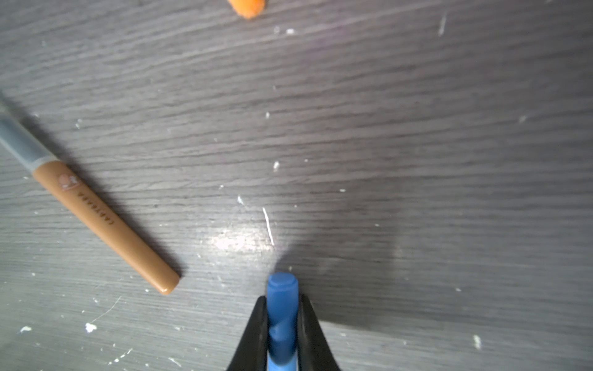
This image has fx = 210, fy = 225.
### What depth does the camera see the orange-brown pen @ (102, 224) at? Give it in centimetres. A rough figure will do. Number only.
10

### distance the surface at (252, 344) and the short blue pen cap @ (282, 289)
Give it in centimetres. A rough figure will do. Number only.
2

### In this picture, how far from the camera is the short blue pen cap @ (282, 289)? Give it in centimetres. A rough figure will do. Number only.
8

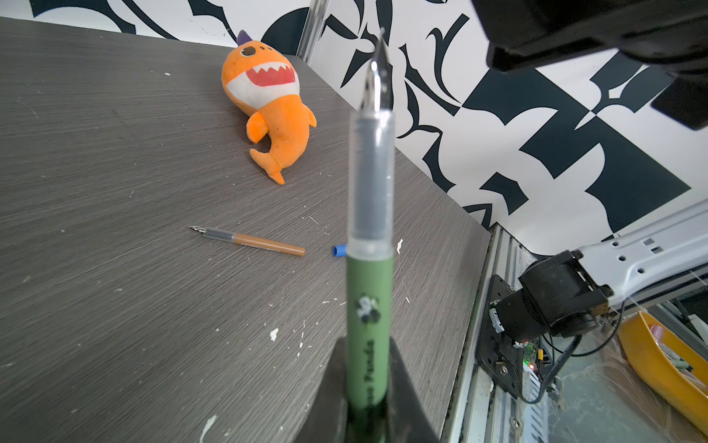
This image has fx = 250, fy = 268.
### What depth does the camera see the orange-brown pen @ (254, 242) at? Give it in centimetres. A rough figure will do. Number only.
28

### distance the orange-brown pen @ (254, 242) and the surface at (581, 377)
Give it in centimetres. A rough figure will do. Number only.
56

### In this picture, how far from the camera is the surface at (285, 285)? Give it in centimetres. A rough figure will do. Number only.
28

